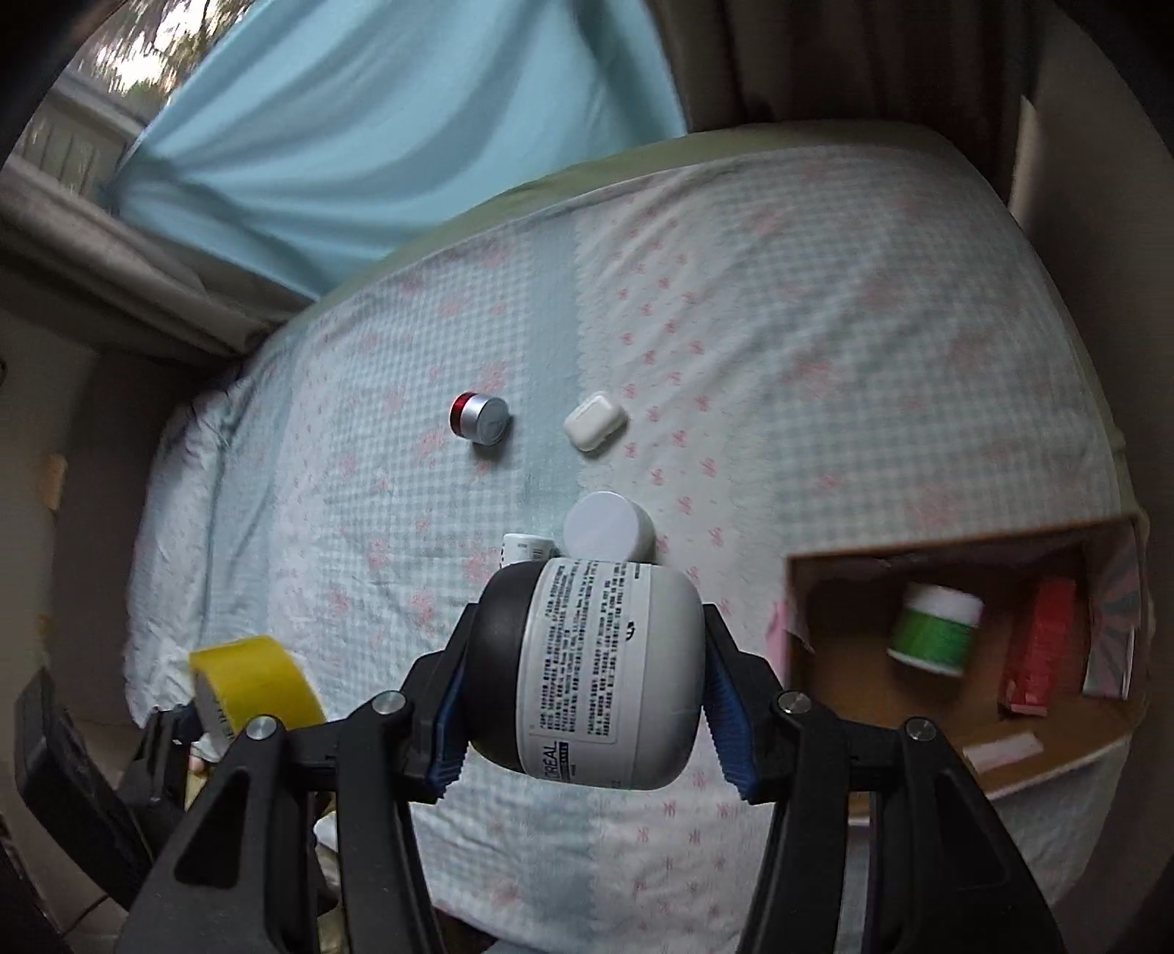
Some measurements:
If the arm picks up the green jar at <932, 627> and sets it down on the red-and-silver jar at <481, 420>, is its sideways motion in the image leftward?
yes
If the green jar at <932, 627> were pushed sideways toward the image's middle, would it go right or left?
left
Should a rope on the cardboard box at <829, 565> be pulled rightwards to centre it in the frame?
no
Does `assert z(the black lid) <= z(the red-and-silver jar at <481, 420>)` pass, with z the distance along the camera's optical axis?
yes
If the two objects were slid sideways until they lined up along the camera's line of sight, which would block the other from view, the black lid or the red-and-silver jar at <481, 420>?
the black lid
